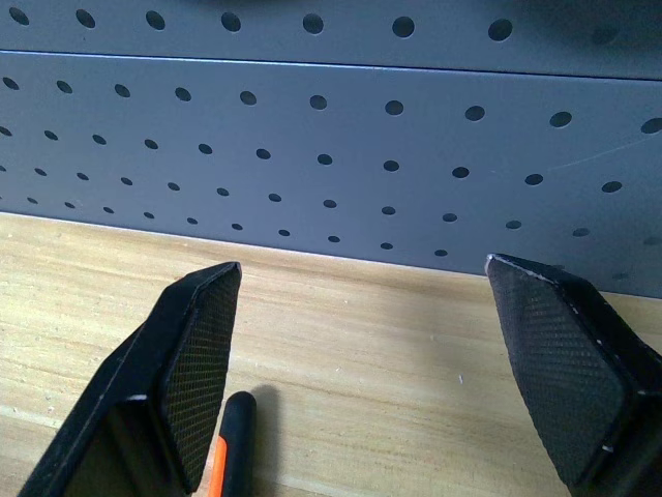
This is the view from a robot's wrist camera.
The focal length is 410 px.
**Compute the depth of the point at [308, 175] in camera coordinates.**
17.9 centimetres

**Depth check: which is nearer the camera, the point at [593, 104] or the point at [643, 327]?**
the point at [593, 104]

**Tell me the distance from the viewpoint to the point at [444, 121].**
14.1 centimetres

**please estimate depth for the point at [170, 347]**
6.3 centimetres

